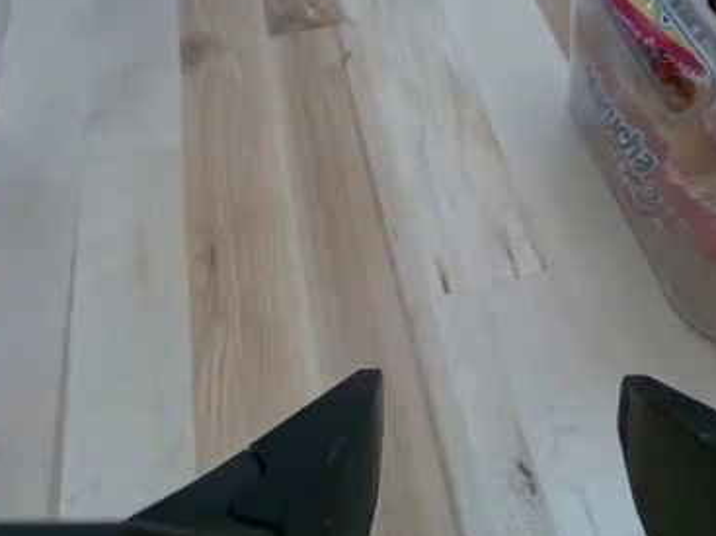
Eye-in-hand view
The point at (254,462) vs the point at (467,76), which is nearer the lens? The point at (254,462)
The point at (441,367) vs the point at (315,164), which is nearer the lens? The point at (441,367)
Judge whether the point at (45,322) lies more than 20 inches away from the camera. Reply YES or NO. NO
What is the distance between the camera and the point at (71,410)? 9.1 inches
